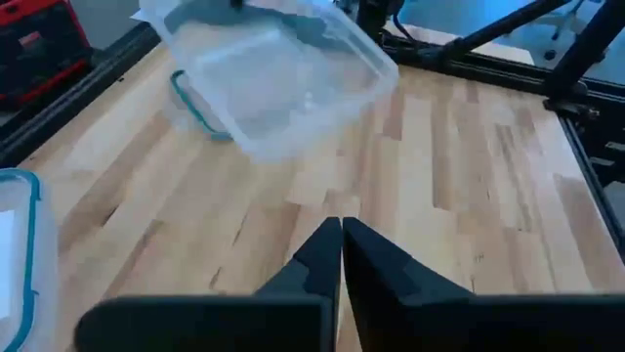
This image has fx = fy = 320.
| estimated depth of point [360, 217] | 38.3 centimeters. |
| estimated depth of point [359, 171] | 43.2 centimeters. |
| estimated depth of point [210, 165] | 41.1 centimeters. |
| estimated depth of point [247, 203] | 37.8 centimeters. |
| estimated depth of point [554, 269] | 36.2 centimeters. |
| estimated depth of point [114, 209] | 35.4 centimeters. |
